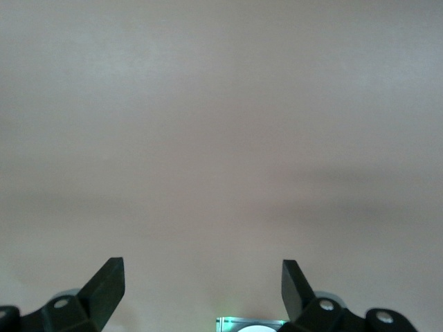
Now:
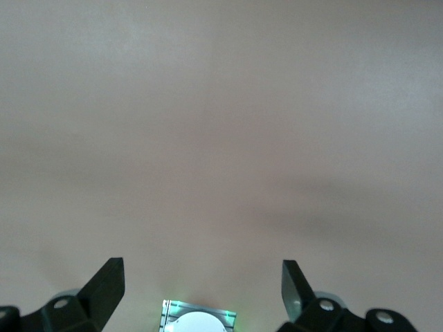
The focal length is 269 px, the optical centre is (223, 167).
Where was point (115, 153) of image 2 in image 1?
[149, 172]
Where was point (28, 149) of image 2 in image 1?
[62, 181]
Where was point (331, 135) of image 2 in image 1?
[372, 122]
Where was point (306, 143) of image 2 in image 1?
[346, 134]
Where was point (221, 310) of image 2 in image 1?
[277, 321]
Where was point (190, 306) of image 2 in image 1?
[244, 320]
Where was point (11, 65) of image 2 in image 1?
[37, 100]
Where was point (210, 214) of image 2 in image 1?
[254, 221]
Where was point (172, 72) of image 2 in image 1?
[197, 82]
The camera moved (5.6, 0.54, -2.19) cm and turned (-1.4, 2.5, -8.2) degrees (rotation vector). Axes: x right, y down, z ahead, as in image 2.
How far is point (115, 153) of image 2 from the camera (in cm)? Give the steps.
In image 1: (149, 172)
Lens distortion: small
Corrected for the turn = (149, 172) rotated by (1.4, -2.5, 8.2) degrees = (137, 154)
Shift in x = 137 − 115 = 22 px
Pixels from centre = 137 − 223 = -86 px
Depth = (focal length × move right − pixels from centre × move ahead) / shift = (269 × 5.6 − (-86) × (-2.19)) / 22 = (1506.4 − 188.34) / 22 = 1318.06 / 22 = 59.9 cm
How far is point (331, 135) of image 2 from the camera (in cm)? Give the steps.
In image 1: (372, 122)
Lens distortion: small
Corrected for the turn = (372, 122) rotated by (1.4, -2.5, 8.2) degrees = (363, 137)
Shift in x = 363 − 331 = 32 px
Pixels from centre = 363 − 223 = 140 px
Depth = (focal length × move right − pixels from centre × move ahead) / shift = (269 × 5.6 − 140 × (-2.19)) / 32 = (1506.4 − (-306.6)) / 32 = 1813 / 32 = 56.7 cm
